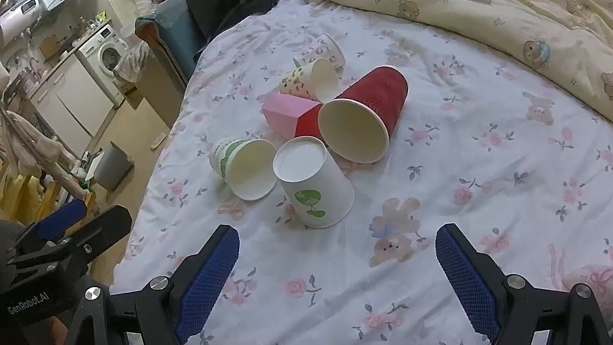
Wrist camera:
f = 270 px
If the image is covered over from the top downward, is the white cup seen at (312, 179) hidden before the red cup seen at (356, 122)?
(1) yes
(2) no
(2) no
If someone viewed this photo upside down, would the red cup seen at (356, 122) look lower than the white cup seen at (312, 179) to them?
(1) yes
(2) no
(1) yes
